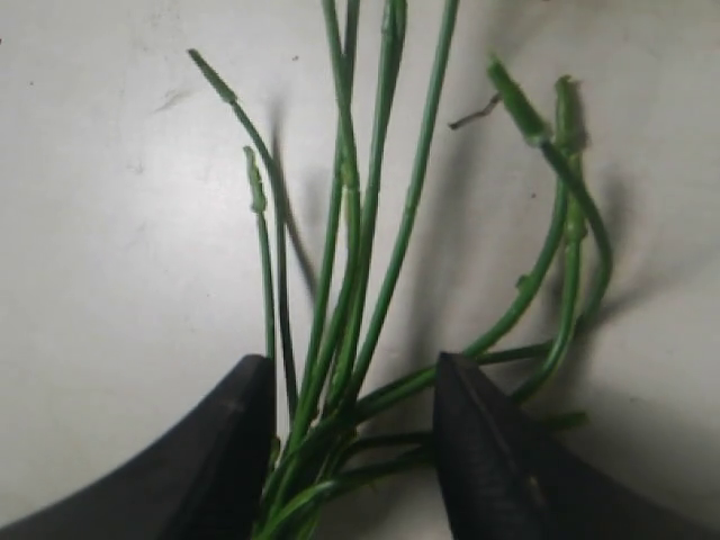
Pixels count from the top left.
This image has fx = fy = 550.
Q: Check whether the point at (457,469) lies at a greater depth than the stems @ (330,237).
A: No
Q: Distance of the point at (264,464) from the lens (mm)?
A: 108
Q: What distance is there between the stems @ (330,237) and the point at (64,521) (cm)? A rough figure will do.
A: 10
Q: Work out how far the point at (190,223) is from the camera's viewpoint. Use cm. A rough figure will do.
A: 18
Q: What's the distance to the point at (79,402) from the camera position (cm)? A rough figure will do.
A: 21
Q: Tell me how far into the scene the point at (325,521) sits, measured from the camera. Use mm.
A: 157
